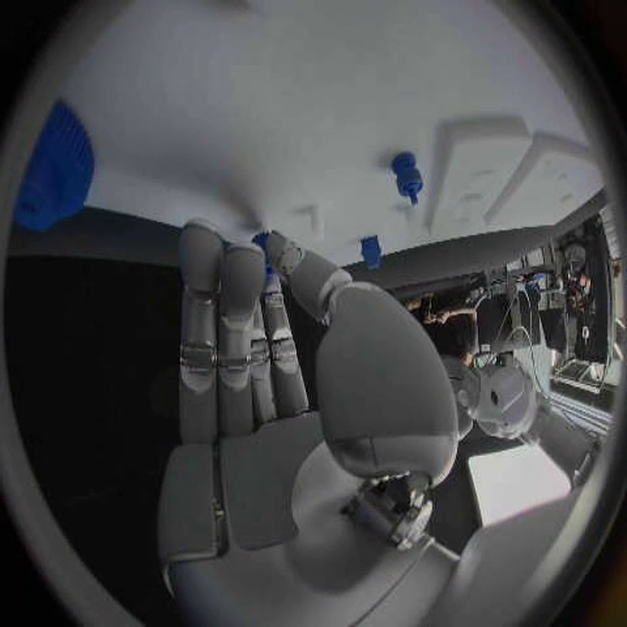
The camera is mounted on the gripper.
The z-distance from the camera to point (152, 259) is 13.6 cm.
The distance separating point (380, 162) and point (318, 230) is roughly 5.4 cm.
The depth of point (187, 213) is 9.2 cm.
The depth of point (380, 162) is 7.7 cm.
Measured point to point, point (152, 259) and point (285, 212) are 14.7 cm apart.
